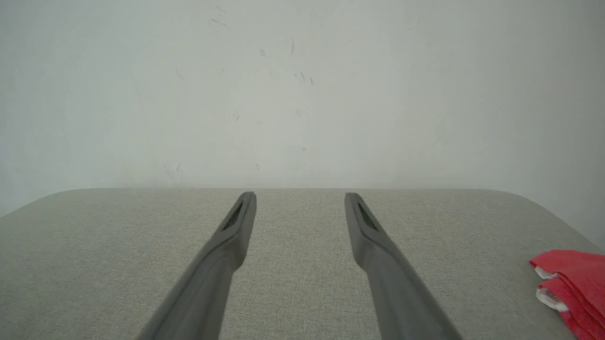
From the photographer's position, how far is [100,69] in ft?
1.793

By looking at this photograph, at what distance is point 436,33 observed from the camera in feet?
1.395

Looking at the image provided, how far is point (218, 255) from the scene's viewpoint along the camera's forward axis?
78 millimetres

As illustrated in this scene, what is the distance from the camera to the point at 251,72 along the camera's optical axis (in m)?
0.505

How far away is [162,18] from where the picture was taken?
0.479 m

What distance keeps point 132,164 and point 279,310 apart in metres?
0.658

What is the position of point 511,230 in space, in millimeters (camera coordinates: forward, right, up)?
(319, 299, -86)

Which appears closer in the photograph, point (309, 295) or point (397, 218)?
point (309, 295)

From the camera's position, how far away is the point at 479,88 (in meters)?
0.456

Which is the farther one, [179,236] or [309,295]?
[179,236]

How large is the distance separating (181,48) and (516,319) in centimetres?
68.1

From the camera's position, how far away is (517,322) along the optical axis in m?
0.201

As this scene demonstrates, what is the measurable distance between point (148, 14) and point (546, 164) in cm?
93.8

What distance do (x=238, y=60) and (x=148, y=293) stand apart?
0.445m

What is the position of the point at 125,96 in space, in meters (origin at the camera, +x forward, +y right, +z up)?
(0.571, -0.436, 0.184)

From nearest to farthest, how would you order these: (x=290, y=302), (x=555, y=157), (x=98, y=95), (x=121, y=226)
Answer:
(x=290, y=302)
(x=121, y=226)
(x=555, y=157)
(x=98, y=95)

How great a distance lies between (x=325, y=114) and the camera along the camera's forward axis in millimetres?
524

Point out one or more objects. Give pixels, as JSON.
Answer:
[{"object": "garment", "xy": [574, 284]}]
